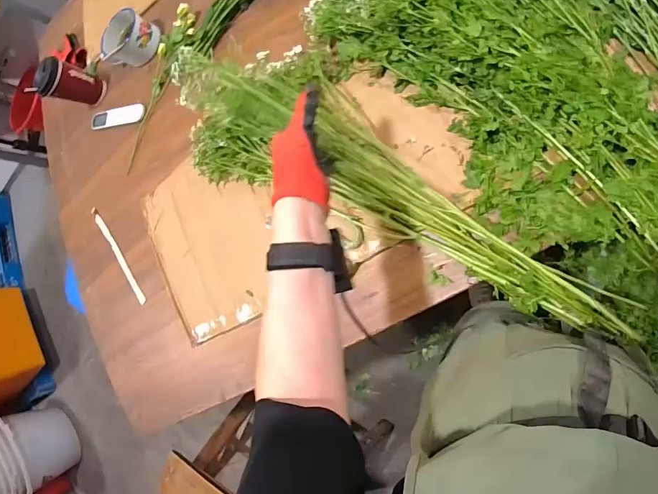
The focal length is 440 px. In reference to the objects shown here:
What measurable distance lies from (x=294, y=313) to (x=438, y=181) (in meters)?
0.32

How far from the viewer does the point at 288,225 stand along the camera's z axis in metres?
0.43

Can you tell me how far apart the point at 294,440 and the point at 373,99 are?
50.1cm

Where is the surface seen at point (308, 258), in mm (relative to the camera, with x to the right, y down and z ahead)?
(-20, 11, 414)

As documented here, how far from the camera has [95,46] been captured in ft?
2.95

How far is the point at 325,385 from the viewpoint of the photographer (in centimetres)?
39.5

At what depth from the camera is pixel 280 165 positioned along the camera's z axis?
0.45 metres

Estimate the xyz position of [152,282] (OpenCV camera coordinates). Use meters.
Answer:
(-0.355, 0.069, 0.826)

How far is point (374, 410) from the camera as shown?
1445mm

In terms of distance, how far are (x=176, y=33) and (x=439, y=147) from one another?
580mm

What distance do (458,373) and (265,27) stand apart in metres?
0.67

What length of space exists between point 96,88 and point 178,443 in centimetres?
146.2

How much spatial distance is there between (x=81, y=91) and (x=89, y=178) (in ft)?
0.66

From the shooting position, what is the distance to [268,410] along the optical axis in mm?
361

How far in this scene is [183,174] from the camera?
778mm

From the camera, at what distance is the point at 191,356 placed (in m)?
0.80

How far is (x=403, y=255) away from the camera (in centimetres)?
63.9

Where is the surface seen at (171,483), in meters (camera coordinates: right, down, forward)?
(-0.452, 0.605, 0.993)
